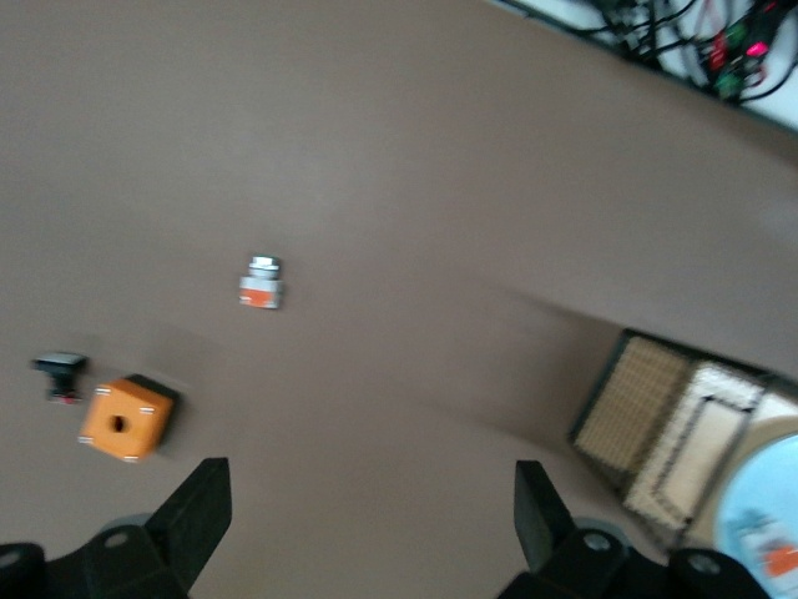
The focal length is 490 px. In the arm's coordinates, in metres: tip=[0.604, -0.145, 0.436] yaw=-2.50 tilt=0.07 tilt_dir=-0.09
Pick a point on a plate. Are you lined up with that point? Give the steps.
Plate: pixel (754, 517)
Spot straight below the gripper: (412, 338)
Offset right in the picture ≈ 0.308 m
Offset up in the picture ≈ -0.146 m
Picture right, in the arm's axes = (cos(yaw), sin(yaw)) = (cos(-2.50), sin(-2.50)) = (-0.801, -0.598)
Picture up, in the arm's axes = (-sin(yaw), cos(yaw)) = (0.598, -0.801)
Move = offset right × picture right + offset up × picture up = 0.308 × (-0.801, -0.598) + (-0.146) × (0.598, -0.801) = (-0.334, -0.067) m
New position = tip + move = (0.604, -0.145) + (-0.334, -0.067) = (0.270, -0.212) m
Length of the move = √((-0.334)² + (-0.067)²) = 0.341 m
Lined up (within 0.02 m)? 0.341 ≥ 0.02, so no
